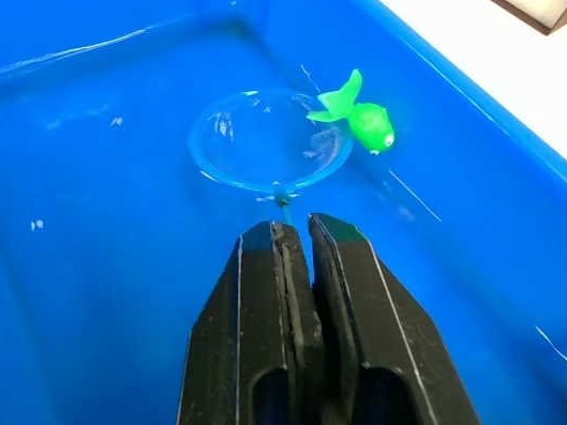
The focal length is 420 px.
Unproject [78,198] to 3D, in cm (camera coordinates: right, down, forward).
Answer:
(-9.0, -0.6, 17.9)

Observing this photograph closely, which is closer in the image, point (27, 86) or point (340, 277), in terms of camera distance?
point (340, 277)

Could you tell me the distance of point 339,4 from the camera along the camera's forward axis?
0.605 ft

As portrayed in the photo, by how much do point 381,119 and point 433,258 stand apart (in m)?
0.062

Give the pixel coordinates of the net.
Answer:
(265,140)

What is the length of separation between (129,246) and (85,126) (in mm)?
74

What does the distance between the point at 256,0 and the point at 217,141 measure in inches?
3.88

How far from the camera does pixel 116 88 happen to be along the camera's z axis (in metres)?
0.215

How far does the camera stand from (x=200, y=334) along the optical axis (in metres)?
0.062

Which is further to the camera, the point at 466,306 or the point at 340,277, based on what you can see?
the point at 466,306

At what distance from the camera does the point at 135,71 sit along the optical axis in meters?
0.221

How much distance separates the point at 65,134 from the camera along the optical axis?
0.649 feet

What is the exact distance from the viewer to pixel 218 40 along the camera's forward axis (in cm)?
23.9

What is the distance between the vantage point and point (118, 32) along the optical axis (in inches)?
8.58

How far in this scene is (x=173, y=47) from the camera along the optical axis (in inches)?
9.15

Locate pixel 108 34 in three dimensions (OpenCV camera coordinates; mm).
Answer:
(-94, -95, 216)

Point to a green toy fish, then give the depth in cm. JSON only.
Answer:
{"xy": [362, 118], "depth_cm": 18.0}

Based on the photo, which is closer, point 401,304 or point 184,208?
point 401,304

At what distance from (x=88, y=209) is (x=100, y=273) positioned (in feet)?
0.105
